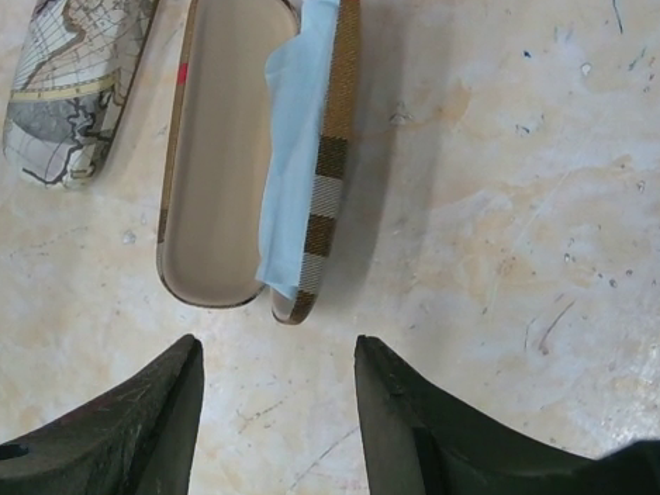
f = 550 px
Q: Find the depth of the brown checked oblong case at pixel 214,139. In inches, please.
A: 11 inches
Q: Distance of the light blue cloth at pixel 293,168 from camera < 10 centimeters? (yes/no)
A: No
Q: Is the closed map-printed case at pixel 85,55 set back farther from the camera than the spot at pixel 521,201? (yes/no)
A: Yes
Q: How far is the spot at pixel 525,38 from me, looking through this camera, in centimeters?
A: 26 centimeters
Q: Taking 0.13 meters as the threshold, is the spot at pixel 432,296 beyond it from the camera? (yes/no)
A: Yes
